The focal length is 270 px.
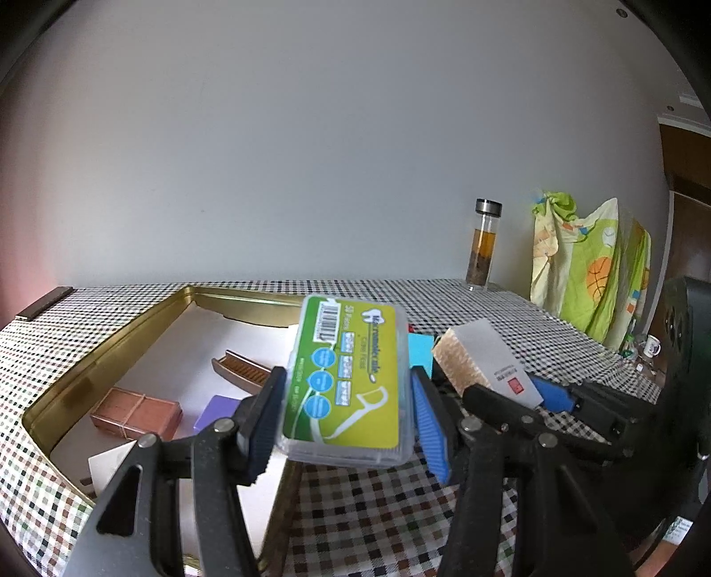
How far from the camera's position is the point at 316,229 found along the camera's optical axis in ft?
1.697

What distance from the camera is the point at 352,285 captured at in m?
0.536

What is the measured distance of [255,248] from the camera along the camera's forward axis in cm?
49.9

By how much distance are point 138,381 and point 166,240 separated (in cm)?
35.3

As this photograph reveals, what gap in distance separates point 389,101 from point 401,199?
0.222m

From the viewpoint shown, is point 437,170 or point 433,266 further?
point 433,266

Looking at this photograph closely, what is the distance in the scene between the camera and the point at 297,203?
0.488m

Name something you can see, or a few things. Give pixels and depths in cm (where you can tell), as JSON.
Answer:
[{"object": "copper staple block", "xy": [136, 415], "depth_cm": 14.2}, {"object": "clear plastic dental floss box", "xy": [349, 377]}, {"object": "open gold tin", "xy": [111, 350]}]

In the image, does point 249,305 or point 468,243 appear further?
point 468,243

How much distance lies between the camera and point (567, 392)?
0.412ft

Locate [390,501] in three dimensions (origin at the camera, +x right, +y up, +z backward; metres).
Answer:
(0.028, -0.128, -0.139)

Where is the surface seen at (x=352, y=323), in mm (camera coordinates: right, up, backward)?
(2, -9, -122)

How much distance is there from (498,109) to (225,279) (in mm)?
797

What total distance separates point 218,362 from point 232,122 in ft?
1.433

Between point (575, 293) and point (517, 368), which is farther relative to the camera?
point (575, 293)

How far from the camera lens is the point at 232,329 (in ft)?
1.020

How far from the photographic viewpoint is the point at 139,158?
35.9 cm

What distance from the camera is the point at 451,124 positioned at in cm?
49.4
